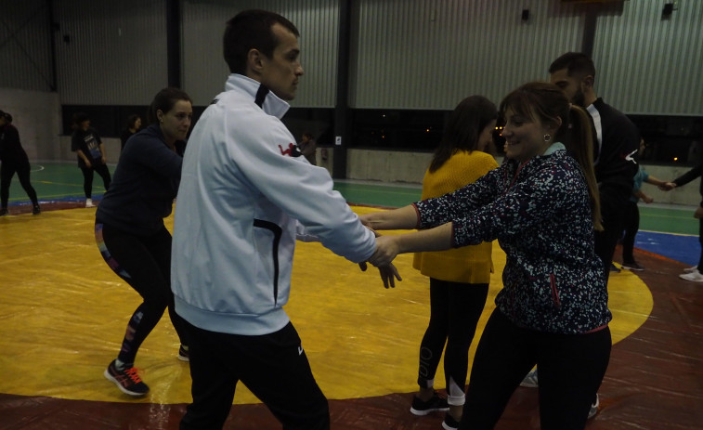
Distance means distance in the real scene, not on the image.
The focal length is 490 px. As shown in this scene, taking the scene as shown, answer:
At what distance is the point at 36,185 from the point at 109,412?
490 inches

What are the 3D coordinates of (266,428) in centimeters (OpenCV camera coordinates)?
(-46, 117, 270)

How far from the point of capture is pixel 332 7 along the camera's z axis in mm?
16859

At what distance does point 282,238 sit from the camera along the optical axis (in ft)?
5.45

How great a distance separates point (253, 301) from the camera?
1.58 meters

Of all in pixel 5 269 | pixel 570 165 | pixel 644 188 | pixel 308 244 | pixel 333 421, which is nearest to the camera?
pixel 570 165

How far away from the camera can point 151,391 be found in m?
3.07

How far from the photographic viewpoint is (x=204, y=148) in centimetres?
156

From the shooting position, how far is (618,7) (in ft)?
44.1

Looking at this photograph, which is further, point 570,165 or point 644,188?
point 644,188

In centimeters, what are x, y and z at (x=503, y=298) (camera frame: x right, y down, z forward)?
(60, 33, 194)

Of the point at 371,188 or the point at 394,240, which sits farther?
the point at 371,188

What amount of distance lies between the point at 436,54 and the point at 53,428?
15.1 metres

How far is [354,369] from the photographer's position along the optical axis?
11.2 feet

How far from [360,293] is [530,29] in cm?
1245

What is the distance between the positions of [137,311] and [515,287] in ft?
7.59

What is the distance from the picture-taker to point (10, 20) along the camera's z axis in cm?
2056

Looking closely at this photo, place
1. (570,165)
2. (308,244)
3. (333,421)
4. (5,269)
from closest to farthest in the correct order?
(570,165)
(333,421)
(5,269)
(308,244)

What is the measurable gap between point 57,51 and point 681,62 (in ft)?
78.9

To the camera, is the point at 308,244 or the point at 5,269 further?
the point at 308,244

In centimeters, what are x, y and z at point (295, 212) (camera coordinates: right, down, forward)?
(-17, -1, 150)

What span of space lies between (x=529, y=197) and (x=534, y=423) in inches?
69.5

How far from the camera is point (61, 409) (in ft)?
9.29
